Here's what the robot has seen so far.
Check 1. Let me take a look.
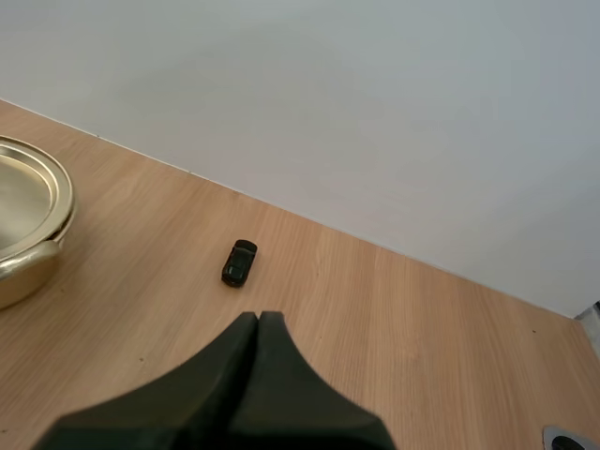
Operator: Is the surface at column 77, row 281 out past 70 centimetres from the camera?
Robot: No.
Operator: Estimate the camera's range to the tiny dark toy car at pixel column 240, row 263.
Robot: Approximately 40.2 centimetres.
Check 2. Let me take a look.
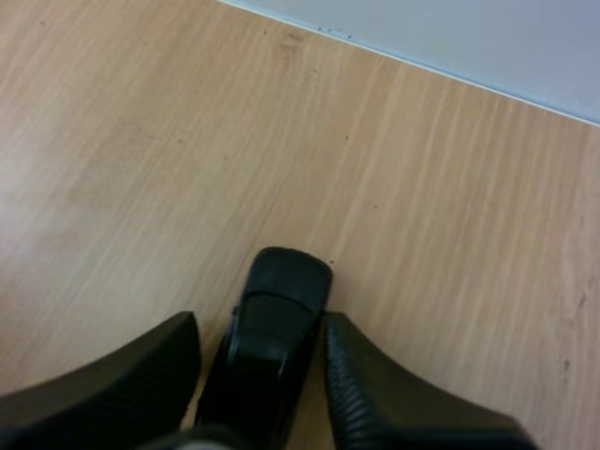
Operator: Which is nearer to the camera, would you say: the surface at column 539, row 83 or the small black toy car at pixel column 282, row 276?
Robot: The small black toy car at pixel column 282, row 276.
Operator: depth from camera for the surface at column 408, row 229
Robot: Approximately 13.1 centimetres.
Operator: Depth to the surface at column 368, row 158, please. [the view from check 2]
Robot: Approximately 13.9 centimetres.
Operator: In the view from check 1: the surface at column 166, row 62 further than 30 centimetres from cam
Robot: Yes.
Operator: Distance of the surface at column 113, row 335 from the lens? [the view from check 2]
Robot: Approximately 12.3 centimetres.
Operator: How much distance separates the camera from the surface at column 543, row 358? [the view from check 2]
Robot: Approximately 11.8 centimetres.
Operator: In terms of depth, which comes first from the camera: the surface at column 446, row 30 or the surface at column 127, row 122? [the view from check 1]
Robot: The surface at column 446, row 30.
